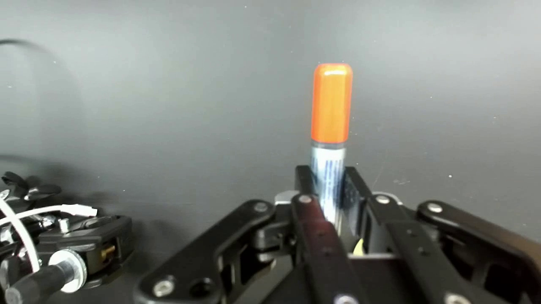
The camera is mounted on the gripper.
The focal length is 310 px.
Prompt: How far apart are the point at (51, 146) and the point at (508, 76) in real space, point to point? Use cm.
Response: Somewhere around 50.2 cm.

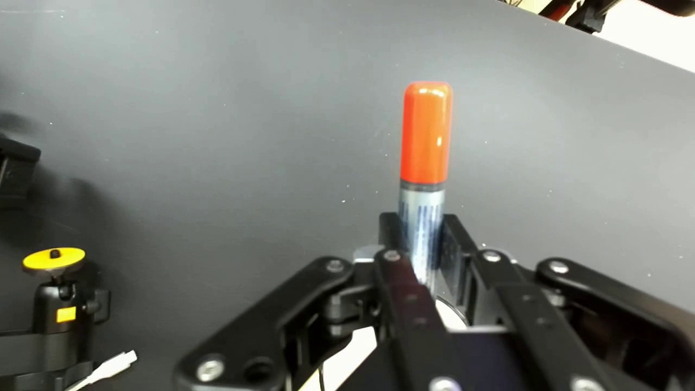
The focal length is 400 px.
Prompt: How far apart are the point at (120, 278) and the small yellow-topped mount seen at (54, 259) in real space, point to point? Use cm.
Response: Somewhere around 5.0 cm.

